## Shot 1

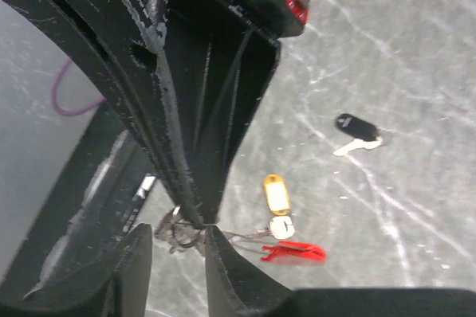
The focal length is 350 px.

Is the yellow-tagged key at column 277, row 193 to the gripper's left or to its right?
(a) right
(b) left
a
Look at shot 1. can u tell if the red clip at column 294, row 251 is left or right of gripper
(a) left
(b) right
b
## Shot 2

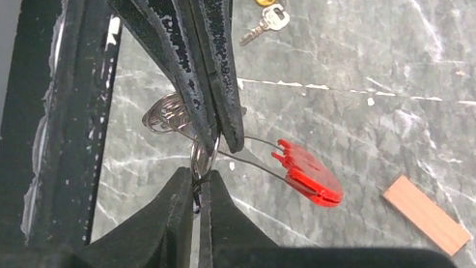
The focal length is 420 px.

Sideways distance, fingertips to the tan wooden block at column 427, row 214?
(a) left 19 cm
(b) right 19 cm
b
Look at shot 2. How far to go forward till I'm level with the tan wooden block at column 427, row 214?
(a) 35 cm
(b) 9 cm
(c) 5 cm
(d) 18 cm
b
